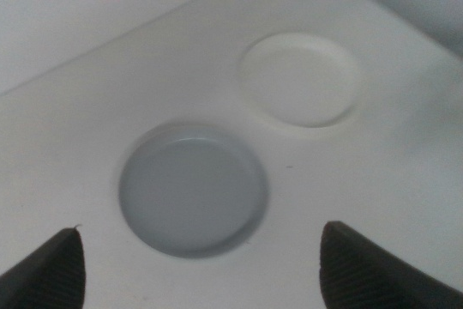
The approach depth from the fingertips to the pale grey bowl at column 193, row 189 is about 13.7 in.
